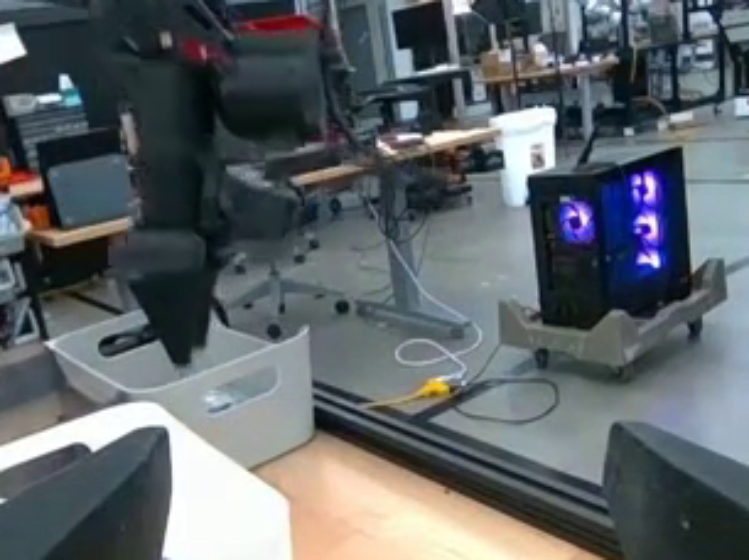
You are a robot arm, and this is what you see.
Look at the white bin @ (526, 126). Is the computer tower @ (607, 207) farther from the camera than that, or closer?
closer

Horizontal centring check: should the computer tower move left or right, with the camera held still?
left

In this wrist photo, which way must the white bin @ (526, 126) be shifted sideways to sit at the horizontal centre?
left

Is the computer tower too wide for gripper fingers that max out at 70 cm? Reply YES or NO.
NO

